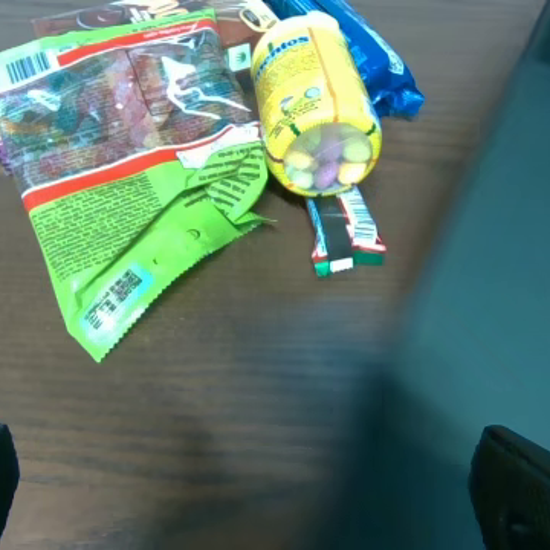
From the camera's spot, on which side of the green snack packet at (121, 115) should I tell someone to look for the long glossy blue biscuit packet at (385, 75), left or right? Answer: Right
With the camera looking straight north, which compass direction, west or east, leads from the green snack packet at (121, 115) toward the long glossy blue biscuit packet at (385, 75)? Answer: East
